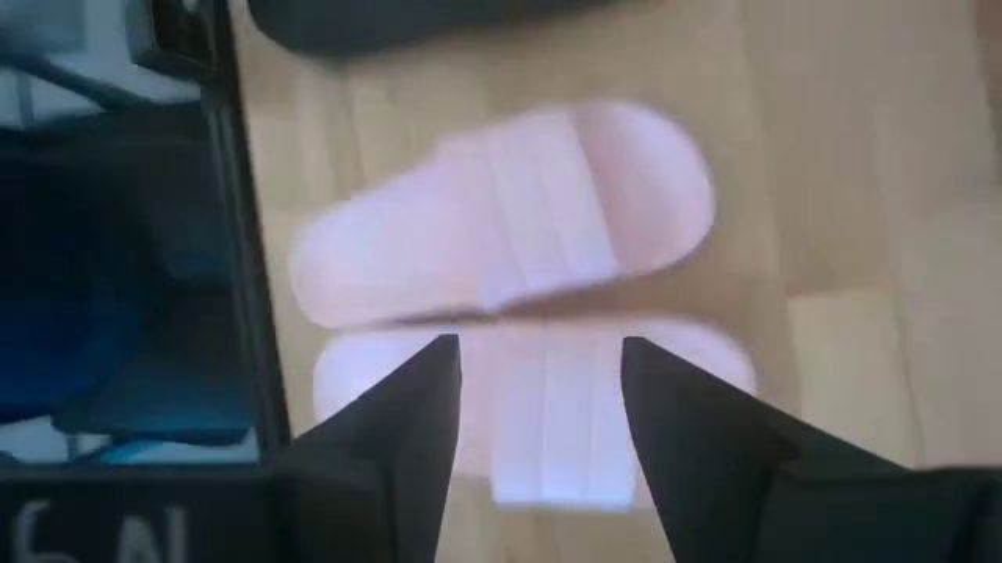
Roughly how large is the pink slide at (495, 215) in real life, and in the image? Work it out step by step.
Physical size ≈ 28.5 cm
Endpoints: (291, 267), (703, 164)
Size in the image = √((703 - 291)² + (267 - 164)²) = 425 px
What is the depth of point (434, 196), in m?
0.334
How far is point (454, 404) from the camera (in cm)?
9.6
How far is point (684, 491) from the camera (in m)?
0.079
